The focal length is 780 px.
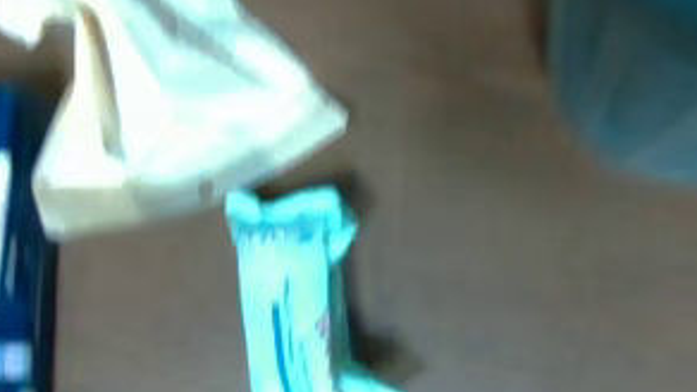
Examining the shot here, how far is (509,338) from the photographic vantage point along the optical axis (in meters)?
0.388

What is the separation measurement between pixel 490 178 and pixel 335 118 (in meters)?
0.085

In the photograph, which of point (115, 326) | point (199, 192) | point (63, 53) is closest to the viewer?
point (199, 192)

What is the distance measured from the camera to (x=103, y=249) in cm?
41.7

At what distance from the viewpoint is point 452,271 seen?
1.301 feet

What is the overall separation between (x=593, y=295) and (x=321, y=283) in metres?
0.136

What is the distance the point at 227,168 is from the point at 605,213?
19.0 cm

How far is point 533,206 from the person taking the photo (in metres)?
0.397

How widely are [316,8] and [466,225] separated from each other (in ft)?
0.479

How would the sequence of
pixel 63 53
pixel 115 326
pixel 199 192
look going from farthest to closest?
pixel 63 53, pixel 115 326, pixel 199 192

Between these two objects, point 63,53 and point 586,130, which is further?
point 63,53

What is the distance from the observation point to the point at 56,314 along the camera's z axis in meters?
0.414

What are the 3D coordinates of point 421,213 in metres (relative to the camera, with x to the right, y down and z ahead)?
(0.037, 0.009, 0.403)

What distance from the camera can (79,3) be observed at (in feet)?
1.271

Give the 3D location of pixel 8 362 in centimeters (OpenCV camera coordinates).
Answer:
(-16.5, 8.0, 37.4)

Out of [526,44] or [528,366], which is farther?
[526,44]

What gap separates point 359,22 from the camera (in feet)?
1.393

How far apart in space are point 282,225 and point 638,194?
17.8cm

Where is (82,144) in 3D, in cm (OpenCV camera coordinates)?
(-13.1, -2.5, 37.4)

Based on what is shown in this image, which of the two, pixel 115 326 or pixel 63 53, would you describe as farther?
pixel 63 53

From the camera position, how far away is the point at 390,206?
40.5 cm

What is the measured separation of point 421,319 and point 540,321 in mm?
58

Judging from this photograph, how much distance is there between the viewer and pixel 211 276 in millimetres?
409
